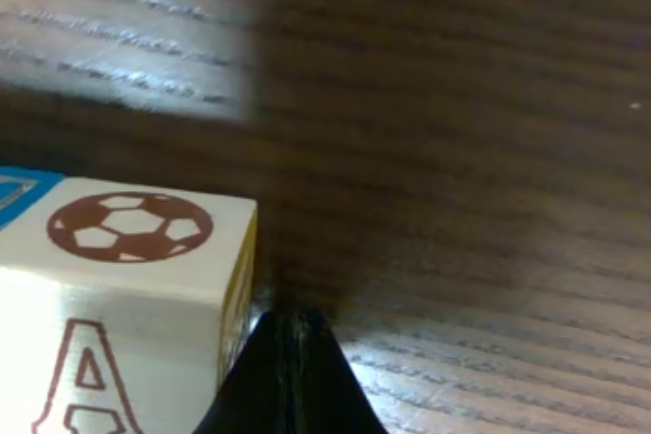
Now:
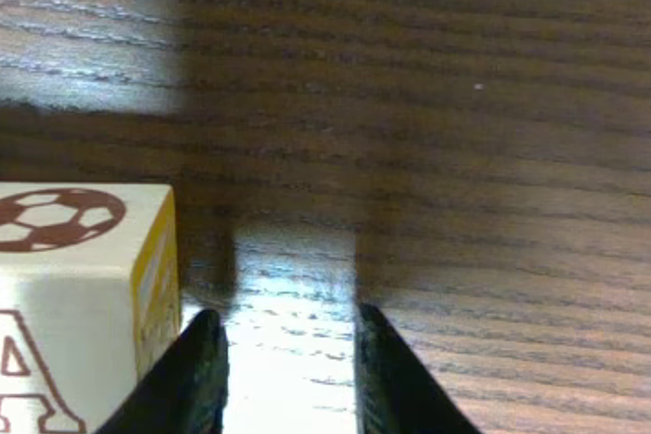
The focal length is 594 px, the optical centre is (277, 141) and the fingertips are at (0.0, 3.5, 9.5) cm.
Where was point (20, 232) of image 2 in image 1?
[107, 238]
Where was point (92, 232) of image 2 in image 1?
[179, 247]
